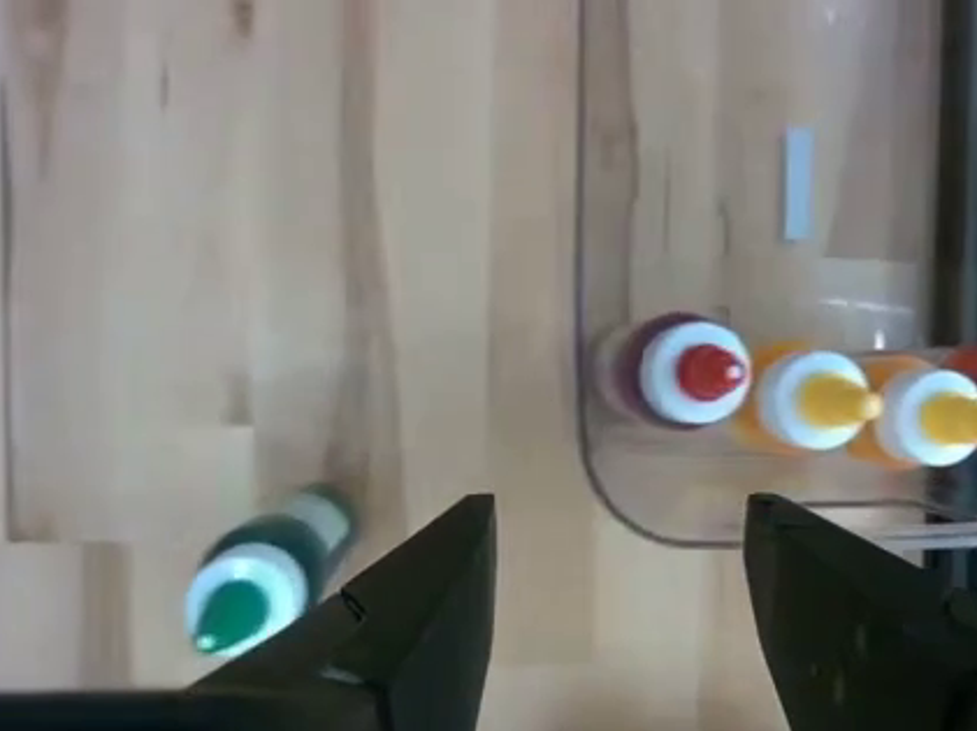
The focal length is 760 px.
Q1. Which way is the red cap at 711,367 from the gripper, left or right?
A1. right

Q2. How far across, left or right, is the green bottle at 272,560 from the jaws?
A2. left 8.9 centimetres

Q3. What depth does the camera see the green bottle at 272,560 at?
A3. about 20.2 centimetres

